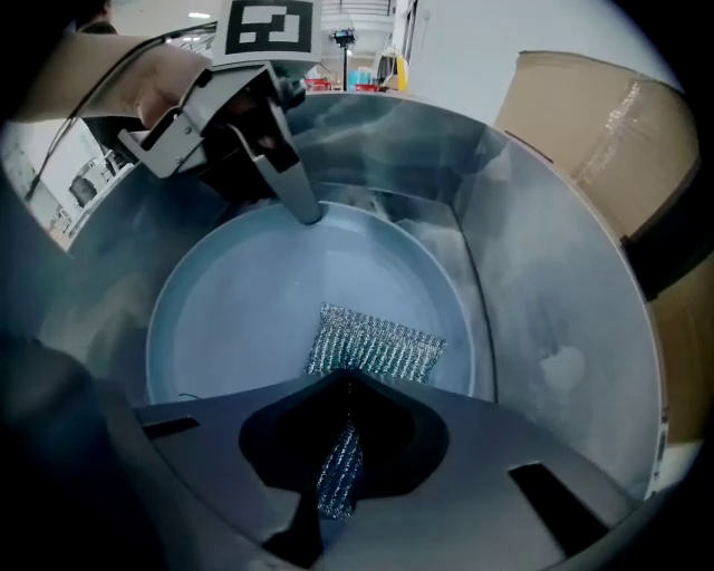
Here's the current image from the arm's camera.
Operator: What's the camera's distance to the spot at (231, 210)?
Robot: ~18.8cm
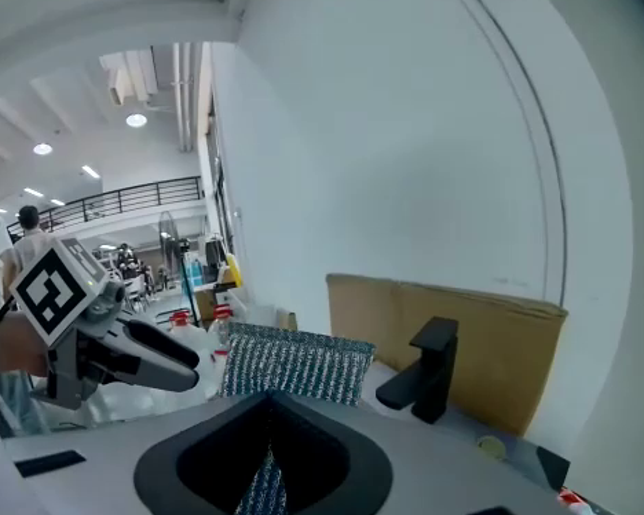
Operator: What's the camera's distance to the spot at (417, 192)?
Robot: ~42.2cm
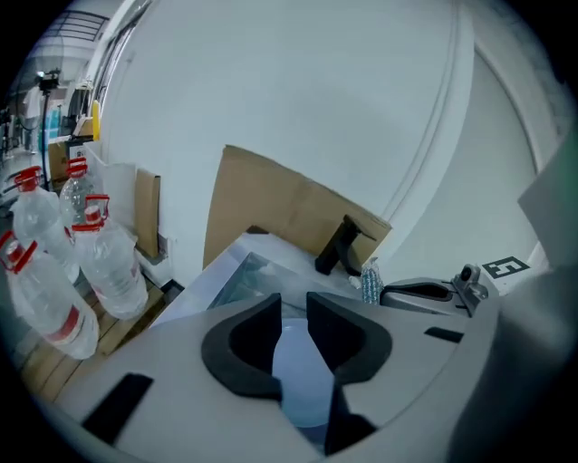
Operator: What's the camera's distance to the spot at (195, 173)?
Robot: ~44.1cm
